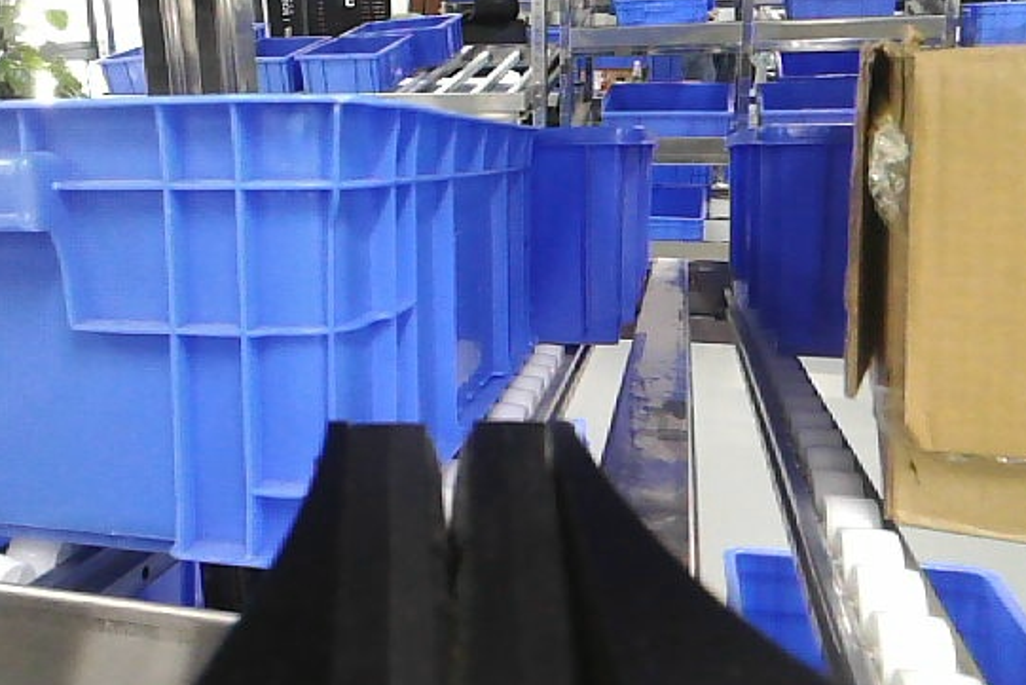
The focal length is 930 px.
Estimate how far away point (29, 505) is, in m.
0.367
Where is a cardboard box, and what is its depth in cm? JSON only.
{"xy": [951, 283], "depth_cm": 37.7}
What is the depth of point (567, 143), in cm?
71.9
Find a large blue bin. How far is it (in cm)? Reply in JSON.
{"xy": [116, 308], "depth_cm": 34.6}
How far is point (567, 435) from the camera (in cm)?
10.9
